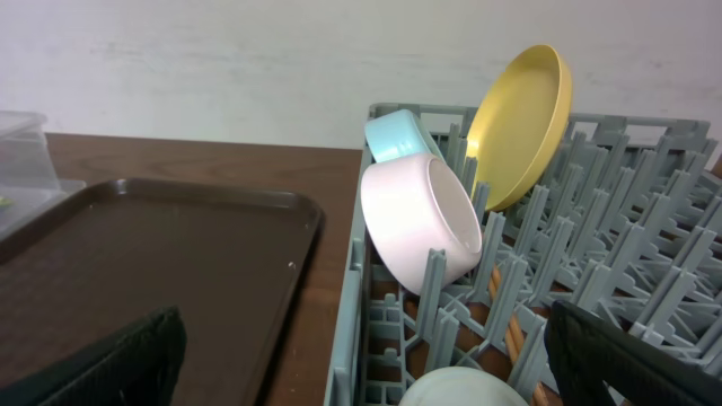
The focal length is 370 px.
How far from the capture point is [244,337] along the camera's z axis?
0.29m

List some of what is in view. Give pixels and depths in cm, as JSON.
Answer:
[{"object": "rack wall", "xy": [351, 327], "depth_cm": 18.0}]

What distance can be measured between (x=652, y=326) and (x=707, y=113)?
1.622 ft

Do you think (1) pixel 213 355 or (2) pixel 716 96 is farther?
(2) pixel 716 96

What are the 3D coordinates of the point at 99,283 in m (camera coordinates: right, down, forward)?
(-0.235, 0.075, 0.330)

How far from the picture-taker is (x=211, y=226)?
0.41 m

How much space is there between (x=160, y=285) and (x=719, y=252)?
22.54 inches

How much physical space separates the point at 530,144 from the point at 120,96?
24.28 inches

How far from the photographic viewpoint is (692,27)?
50.2 centimetres

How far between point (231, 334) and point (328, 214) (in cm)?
19.1

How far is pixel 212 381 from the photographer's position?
0.835 feet

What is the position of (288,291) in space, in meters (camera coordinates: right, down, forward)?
(-0.061, 0.080, 0.324)

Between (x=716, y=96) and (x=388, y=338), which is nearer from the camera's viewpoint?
(x=388, y=338)

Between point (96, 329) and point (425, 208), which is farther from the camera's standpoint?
point (96, 329)

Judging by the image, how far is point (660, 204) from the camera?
0.33 m

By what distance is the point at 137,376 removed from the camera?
0.245 feet

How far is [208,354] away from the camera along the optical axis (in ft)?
0.89

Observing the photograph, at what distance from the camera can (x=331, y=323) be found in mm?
305
